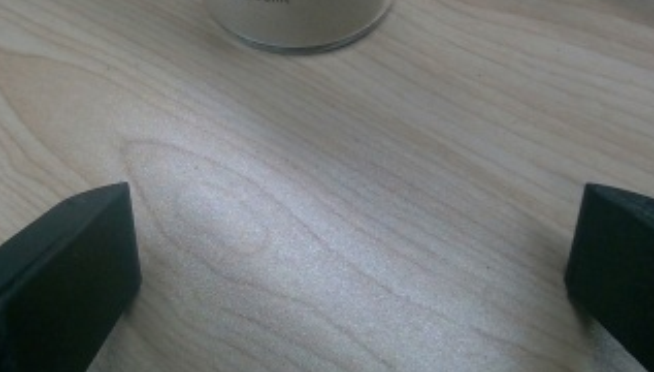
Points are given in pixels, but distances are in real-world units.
As the crow flies, the point at 331,5 to the point at 492,141 is 5.1 cm.
Out of the point at 155,67 and the point at 376,282, the one further from the camera is the point at 155,67.
The point at 331,5 is at a depth of 10.8 cm.
The point at 5,71 is at a depth of 11.8 cm.
The camera depth at the point at 161,38 is 12.3 cm.
As far as I can tell, the point at 492,141 is 11.0 cm from the camera.
